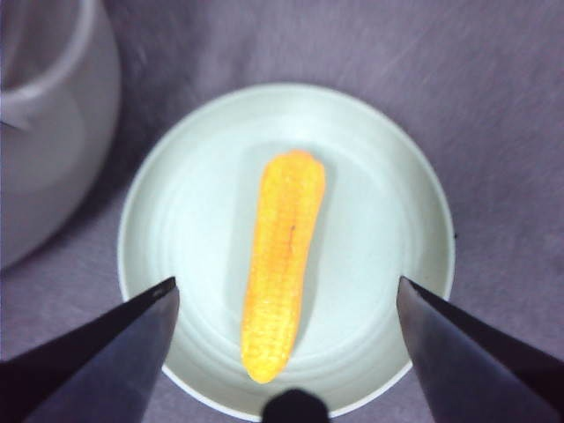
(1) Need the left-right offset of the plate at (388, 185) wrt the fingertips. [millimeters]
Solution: right 65 millimeters
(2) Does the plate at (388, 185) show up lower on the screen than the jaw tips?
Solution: no
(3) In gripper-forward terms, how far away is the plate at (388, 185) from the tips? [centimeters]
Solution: 13.3 centimeters
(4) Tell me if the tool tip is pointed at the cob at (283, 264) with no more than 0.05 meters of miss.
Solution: yes
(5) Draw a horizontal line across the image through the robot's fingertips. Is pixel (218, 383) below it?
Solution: yes
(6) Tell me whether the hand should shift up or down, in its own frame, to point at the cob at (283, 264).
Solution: down
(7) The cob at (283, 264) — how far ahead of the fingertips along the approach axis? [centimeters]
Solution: 8.0 centimeters
